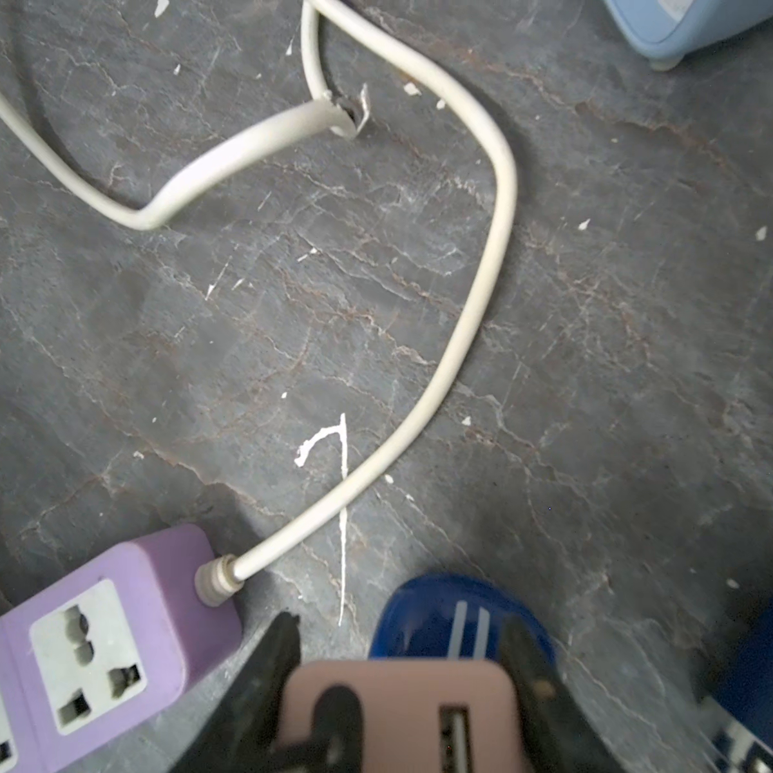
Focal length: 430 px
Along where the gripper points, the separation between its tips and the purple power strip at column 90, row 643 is 24 millimeters.
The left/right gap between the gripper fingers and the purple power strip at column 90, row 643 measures 99 millimeters left.
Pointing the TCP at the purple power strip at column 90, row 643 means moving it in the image down.
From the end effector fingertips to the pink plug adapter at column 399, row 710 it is 24 millimeters.
